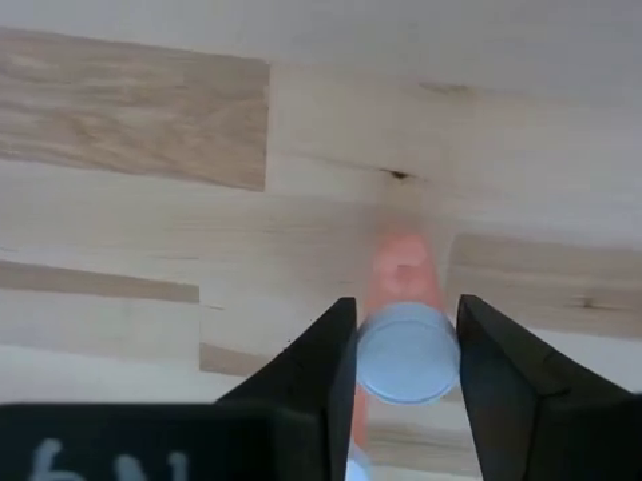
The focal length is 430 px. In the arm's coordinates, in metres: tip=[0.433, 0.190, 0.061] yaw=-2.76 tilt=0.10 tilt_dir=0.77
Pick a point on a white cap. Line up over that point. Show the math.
White cap: pixel (409, 354)
Going straight down, the gripper lands at: (400, 317)
Offset right in the image ≈ 0.002 m
Offset up in the image ≈ -0.001 m
Image right, in the arm's axes = (cos(yaw), sin(yaw)) = (cos(-2.76), sin(-2.76)) = (-0.928, -0.372)
Image up, in the arm's axes = (-sin(yaw), cos(yaw)) = (0.372, -0.928)
Move = offset right × image right + offset up × image up = 0.002 × (-0.928, -0.372) + (-0.001) × (0.372, -0.928) = (-0.002, 0.000) m
New position = tip + move = (0.433, 0.190) + (-0.002, 0.000) = (0.431, 0.190) m
Distance to move = √((-0.002)² + 0.000²) = 0.002 m
Lined up to begin with (within 0.02 m)? 0.002 < 0.02, so yes
